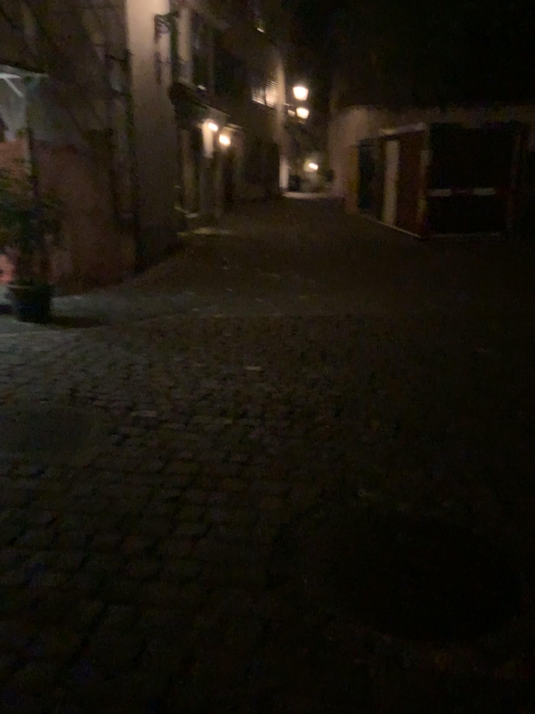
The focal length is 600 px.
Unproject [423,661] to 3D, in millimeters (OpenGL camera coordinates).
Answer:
(475, -942, -1802)

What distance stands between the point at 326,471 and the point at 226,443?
629mm

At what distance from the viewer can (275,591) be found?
2115 mm

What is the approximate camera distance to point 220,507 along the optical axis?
2670 mm

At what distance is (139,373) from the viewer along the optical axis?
473cm

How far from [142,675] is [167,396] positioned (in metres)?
2.52

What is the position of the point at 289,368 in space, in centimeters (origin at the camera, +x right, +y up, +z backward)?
(19, -16, -493)

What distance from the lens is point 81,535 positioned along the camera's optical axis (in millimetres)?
2461

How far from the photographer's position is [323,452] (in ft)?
10.7

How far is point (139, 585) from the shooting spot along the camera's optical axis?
2145mm

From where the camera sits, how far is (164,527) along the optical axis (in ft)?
8.26

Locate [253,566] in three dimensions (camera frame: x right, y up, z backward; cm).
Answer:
(-5, -82, -226)

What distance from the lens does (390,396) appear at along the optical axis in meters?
4.22

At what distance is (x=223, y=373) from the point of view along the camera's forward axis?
4.74 meters

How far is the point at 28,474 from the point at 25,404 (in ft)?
3.55
